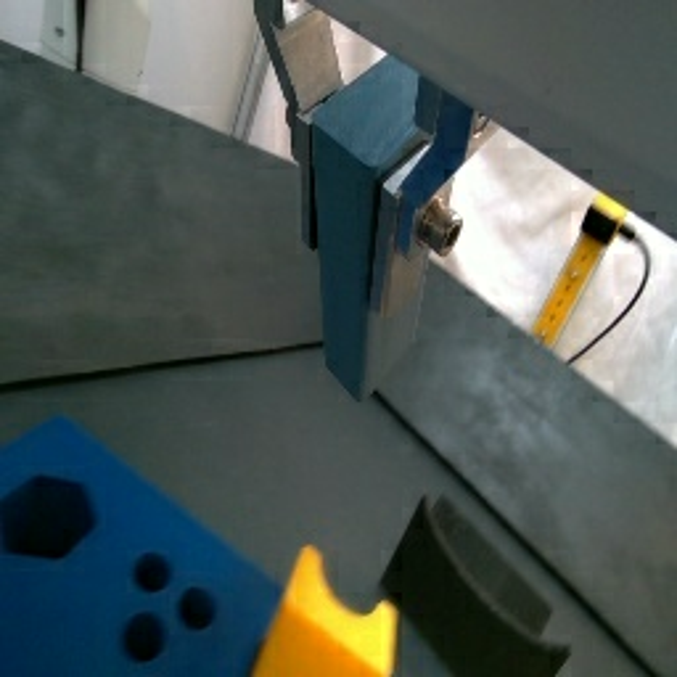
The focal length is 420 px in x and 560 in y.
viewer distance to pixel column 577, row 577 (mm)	466
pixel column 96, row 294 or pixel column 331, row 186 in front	pixel column 331, row 186
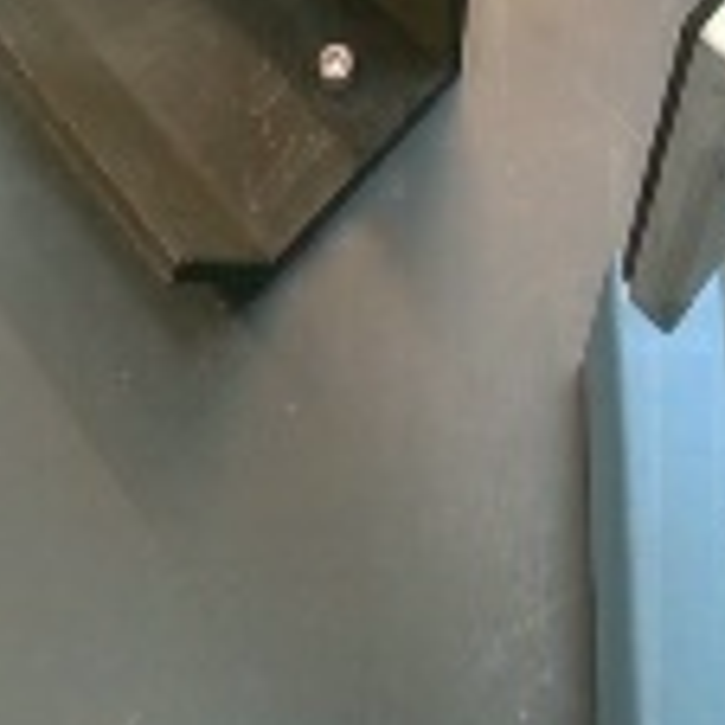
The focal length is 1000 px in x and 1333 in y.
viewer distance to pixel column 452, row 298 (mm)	271
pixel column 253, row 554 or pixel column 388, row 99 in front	pixel column 253, row 554
